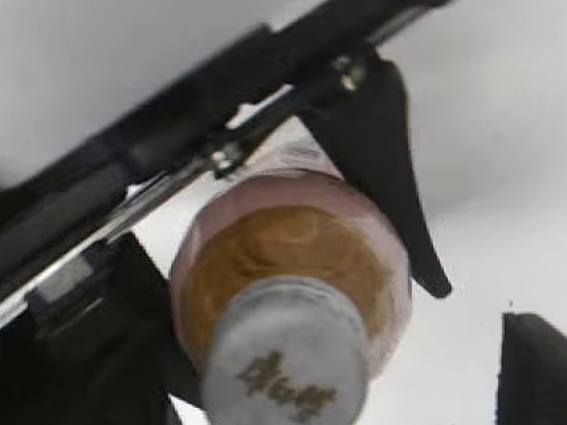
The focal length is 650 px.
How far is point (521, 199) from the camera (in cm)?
32.8
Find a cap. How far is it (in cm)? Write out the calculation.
Location: (285, 377)
Endpoints: (207, 369), (366, 369)
Span in pixels = 366 − 207 = 159 px
Physical span ≈ 2.7 cm
Depth = focal length × physical span / span in pixels = 650 × 2.7 / 159 = 11.0 cm
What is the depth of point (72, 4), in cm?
7.6
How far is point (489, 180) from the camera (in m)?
0.325
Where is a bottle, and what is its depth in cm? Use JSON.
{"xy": [292, 281], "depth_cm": 12.1}
